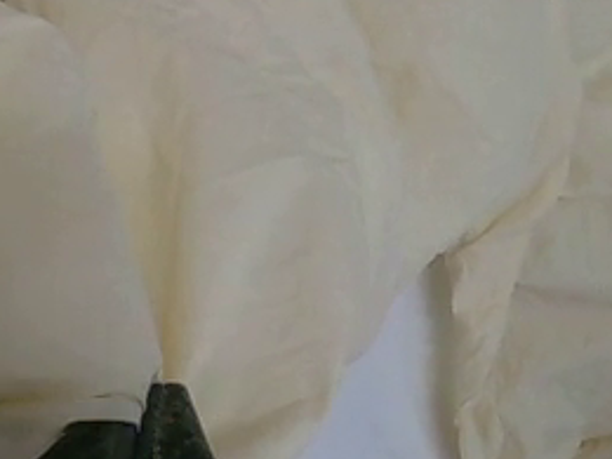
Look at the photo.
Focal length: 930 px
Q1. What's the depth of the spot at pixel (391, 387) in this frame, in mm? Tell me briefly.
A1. 425 mm, roughly.

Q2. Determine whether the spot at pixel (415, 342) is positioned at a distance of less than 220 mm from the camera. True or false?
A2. False

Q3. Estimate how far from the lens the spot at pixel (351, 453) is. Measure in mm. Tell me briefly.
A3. Roughly 412 mm from the viewpoint.

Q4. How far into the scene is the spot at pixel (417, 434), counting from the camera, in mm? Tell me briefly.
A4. Close to 441 mm.

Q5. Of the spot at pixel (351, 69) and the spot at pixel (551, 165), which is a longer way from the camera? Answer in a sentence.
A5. The spot at pixel (551, 165) lies farther out.

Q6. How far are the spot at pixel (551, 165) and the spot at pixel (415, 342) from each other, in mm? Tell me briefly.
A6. Roughly 99 mm.

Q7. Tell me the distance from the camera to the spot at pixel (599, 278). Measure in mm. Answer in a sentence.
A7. It's roughly 484 mm from the lens.

